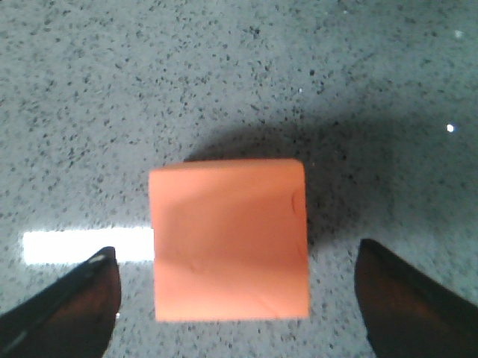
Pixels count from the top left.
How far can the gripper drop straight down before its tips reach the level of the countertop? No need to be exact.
The tips are 9cm up.
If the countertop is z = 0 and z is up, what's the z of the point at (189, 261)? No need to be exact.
Its height is 6cm.
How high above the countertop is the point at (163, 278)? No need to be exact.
Its height is 6cm.
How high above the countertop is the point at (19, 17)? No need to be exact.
Its height is 0cm.
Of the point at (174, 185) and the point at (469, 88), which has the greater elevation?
It's the point at (174, 185).
